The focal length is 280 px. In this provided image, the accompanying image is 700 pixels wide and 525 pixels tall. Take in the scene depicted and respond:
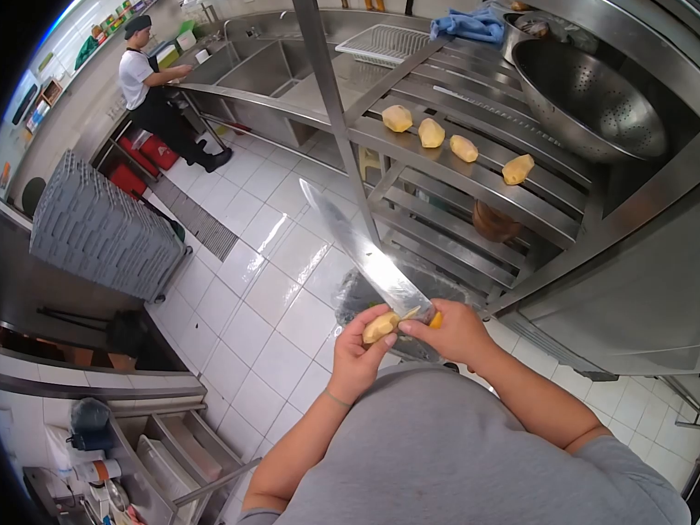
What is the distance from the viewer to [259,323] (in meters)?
1.473

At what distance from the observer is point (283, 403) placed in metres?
1.314

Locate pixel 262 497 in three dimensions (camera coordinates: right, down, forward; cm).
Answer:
(-15.2, 33.3, 29.5)

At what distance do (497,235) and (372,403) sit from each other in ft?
1.691

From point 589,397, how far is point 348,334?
4.476 feet

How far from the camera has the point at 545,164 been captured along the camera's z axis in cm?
37.2

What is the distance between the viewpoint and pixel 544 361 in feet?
3.356

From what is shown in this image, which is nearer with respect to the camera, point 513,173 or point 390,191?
point 513,173

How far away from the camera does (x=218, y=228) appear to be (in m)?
1.695

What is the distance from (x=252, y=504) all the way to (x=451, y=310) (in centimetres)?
43.1

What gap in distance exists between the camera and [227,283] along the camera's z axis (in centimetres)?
158.5

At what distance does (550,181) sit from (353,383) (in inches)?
17.40

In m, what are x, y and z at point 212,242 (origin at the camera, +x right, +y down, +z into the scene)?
(-0.905, -0.139, 1.693)

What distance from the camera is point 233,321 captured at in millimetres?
1519

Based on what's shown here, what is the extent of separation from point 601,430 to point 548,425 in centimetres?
10.7

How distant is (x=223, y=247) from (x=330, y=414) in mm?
1526

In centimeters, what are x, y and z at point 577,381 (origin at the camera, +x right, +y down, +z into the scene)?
(108.0, 57.8, 94.8)

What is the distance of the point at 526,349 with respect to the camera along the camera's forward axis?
105.8cm

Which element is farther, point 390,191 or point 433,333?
point 390,191

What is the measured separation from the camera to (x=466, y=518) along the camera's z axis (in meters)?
0.144
